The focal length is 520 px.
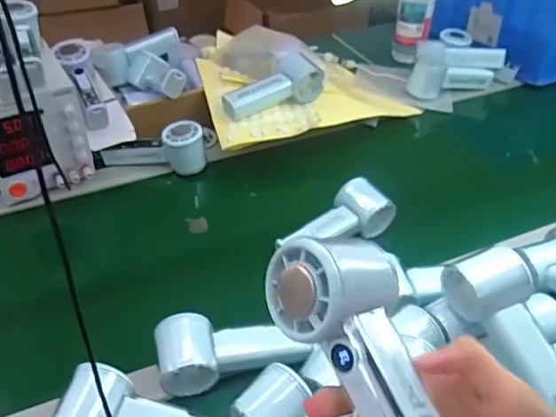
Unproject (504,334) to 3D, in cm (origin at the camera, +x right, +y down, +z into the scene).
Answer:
(19.6, 10.9, 46.2)

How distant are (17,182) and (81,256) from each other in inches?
5.99

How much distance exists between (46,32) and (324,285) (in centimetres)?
259.2

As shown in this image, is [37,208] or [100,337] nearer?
[37,208]

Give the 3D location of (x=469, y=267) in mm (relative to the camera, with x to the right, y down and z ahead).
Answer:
(173, 53, 478)

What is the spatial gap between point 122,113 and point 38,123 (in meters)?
0.14

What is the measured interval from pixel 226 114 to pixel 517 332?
47.7cm

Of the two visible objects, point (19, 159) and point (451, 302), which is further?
point (19, 159)

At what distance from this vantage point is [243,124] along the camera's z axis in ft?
2.43

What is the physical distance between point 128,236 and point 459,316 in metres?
0.50

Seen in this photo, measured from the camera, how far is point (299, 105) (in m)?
0.79

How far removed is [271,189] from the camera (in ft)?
2.80

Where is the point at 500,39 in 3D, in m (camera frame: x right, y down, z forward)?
(0.433, -0.330, 1.033)

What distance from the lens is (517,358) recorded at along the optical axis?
45.5 centimetres

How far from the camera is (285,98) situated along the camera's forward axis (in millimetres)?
770

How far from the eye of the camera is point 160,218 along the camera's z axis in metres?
0.79

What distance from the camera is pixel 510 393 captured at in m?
0.26

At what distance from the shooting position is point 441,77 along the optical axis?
3.046 feet

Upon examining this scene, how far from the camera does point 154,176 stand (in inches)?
29.63

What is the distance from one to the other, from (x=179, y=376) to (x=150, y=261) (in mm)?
358

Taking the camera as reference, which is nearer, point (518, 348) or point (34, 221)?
point (518, 348)

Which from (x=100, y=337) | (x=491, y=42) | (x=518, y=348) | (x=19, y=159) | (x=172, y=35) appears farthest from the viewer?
(x=491, y=42)

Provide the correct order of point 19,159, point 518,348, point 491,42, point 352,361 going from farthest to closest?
1. point 491,42
2. point 19,159
3. point 518,348
4. point 352,361
